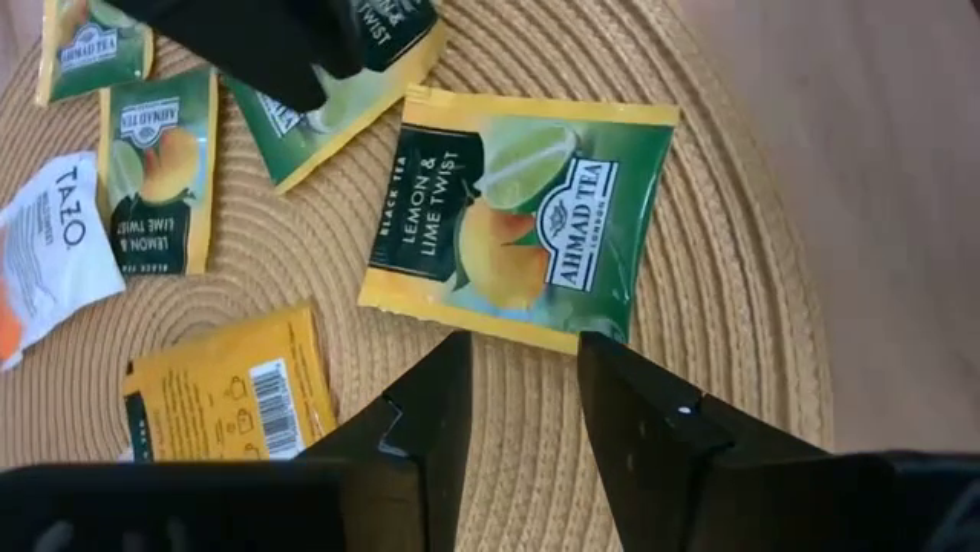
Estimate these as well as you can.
Estimate the straight-line distance from the gripper tips to the yellow sachet at x=230, y=390.
(A) 107 mm (B) 71 mm (C) 47 mm (D) 161 mm
(A)
